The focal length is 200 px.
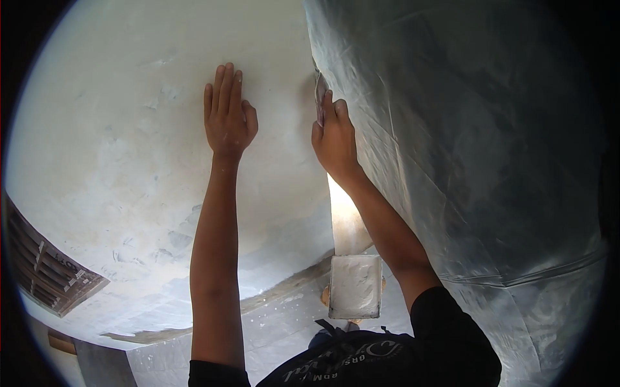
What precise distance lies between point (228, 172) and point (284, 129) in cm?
15.2

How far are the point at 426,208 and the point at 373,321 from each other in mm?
1255

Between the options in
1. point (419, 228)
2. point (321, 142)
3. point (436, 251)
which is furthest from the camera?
point (419, 228)

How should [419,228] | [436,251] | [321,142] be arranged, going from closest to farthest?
[321,142], [436,251], [419,228]

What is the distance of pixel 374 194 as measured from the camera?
1.077 feet

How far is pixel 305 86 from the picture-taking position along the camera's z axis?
343 millimetres

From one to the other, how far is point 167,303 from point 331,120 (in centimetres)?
105.4

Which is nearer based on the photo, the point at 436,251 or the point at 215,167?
the point at 215,167

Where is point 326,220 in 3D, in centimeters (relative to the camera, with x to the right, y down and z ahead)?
(6.4, 8.6, 76.3)

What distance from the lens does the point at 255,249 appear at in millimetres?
690

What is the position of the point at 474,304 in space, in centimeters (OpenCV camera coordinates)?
(35.0, 22.7, 26.4)

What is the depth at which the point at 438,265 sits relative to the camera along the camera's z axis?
39.3cm

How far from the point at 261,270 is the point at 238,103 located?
2.547ft

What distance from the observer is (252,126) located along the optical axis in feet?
1.011

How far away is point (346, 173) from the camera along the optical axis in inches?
12.69

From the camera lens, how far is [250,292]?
1.025m

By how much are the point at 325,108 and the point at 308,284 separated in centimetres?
140.5

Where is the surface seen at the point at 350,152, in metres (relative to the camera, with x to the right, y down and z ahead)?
(0.067, -0.077, 0.319)

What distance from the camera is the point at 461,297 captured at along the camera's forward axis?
316 mm

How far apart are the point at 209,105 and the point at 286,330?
1.505 metres

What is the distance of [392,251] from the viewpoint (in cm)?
32.4
